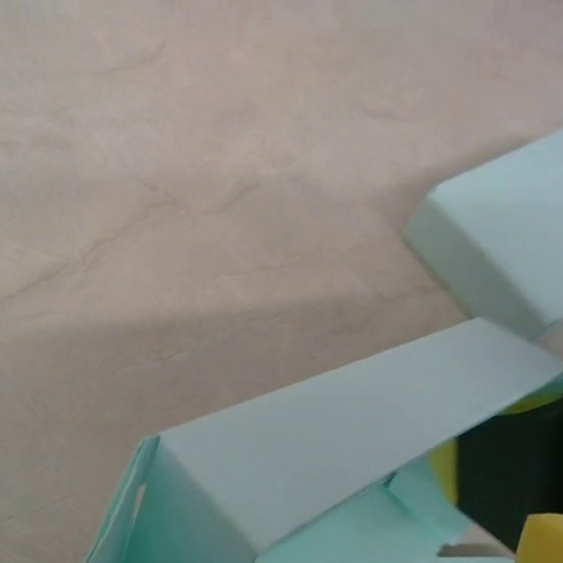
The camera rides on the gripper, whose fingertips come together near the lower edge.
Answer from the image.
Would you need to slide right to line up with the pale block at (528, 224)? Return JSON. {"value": true}
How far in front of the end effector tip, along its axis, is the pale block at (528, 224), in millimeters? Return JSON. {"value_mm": 251}
